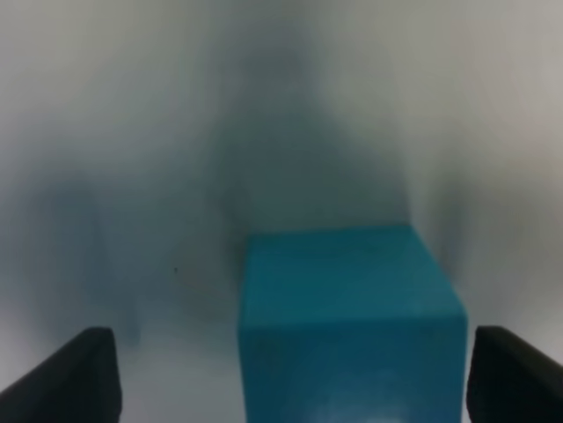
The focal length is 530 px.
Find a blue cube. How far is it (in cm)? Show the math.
Position in the image: (353, 326)
Edges: (239, 324), (466, 324)
Span in the image = 466 − 239 = 227 px
Real span ≈ 4.3 cm
Distance = focal length × real span ÷ span in the image = 530 × 4.3 ÷ 227 = 10.0 cm
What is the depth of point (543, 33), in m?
0.12
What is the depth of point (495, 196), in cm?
13.4
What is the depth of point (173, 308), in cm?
14.2
